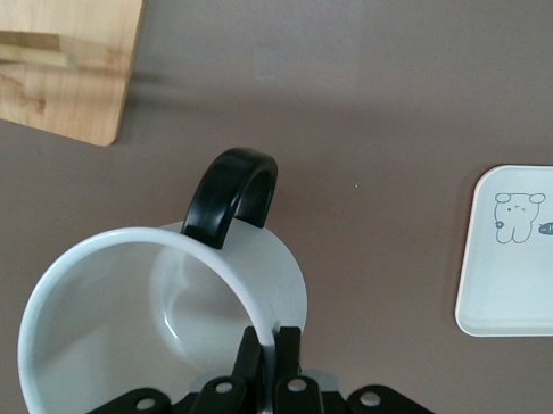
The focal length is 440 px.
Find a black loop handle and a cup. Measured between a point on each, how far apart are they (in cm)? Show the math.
Black loop handle: at (237, 185), depth ≈ 15.0 cm
Cup: at (141, 306), depth ≈ 19.8 cm
Offset across the image ≈ 7.4 cm
Depth offset = 19.8 - 15.0 = 4.8 cm
Distance = sqrt(offset across the image^2 + depth offset^2) = sqrt(7.4^2 + 4.8^2) = 8.8 cm
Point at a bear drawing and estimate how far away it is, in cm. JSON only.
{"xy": [516, 209], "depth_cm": 49.5}
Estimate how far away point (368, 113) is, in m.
0.454
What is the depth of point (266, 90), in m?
0.440
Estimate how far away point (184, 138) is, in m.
0.449
